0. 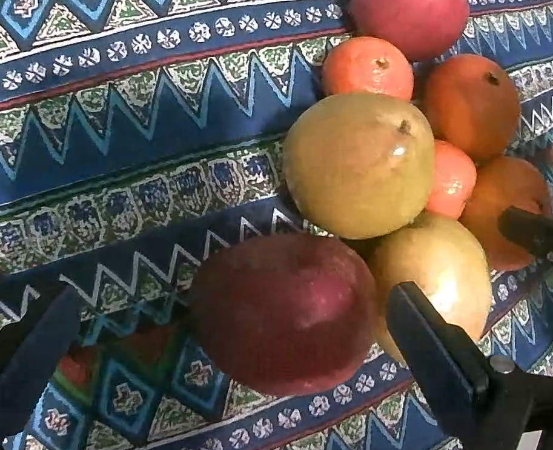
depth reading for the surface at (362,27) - 18 cm
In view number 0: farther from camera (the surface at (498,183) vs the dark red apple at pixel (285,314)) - the surface at (498,183)
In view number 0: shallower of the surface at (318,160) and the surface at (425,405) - the surface at (318,160)
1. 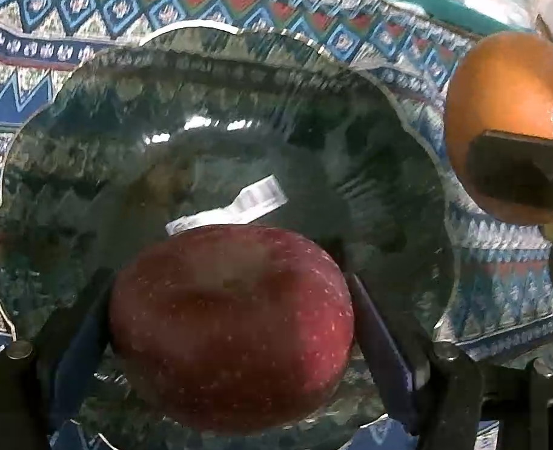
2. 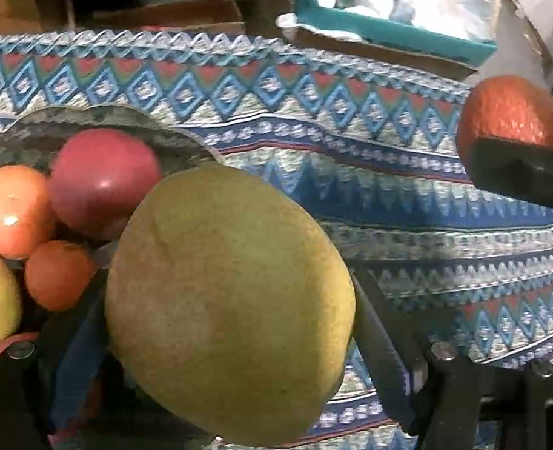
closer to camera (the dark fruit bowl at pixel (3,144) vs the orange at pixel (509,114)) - the orange
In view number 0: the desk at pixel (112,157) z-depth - 16 cm
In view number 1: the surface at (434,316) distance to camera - 18 cm
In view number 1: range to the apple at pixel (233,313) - 8 cm
